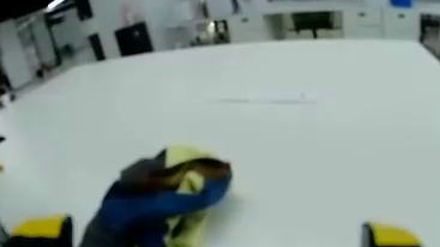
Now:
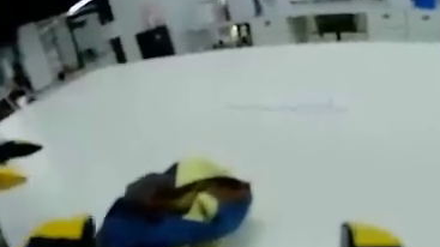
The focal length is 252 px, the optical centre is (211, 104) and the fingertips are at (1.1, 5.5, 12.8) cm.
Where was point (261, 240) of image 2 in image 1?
[243, 213]
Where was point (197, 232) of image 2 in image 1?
[188, 203]
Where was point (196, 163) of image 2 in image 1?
[182, 148]
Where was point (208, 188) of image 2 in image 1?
[194, 168]
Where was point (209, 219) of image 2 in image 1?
[197, 192]
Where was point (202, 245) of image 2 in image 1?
[192, 214]
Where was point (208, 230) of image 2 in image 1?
[197, 201]
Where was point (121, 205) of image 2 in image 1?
[118, 187]
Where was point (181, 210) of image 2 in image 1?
[172, 186]
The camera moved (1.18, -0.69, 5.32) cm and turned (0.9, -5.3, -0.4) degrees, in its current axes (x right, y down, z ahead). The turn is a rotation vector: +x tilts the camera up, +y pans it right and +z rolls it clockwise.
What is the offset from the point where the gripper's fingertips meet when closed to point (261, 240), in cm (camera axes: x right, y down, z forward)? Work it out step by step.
In image 1: (243, 213)
Lens distortion: too large to triangulate
Estimated depth ≈ 26.1 cm
Right of the camera ≈ 5.9 cm
Down from the camera ≈ 15.9 cm
Offset = (right, down, depth) − fingertips = (5.9, 15.9, 26.1) − (1.1, 5.5, 12.8) = (4.8, 10.4, 13.3) cm
Between the fingers? no
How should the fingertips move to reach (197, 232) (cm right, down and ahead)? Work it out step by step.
In image 1: (188, 203)
Lens distortion: too large to triangulate
Estimated depth ≈ 23.8 cm
Right of the camera ≈ -1.5 cm
Down from the camera ≈ 13.2 cm
Offset = (right, down, depth) − fingertips = (-1.5, 13.2, 23.8) − (1.1, 5.5, 12.8) = (-2.6, 7.7, 11.0) cm
Between the fingers? no
